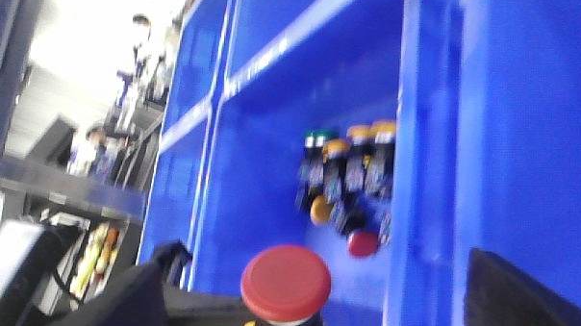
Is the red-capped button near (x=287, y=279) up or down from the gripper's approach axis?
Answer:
Down
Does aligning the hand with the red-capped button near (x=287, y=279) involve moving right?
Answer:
No
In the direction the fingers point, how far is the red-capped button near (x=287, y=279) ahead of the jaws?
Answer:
7.2 centimetres
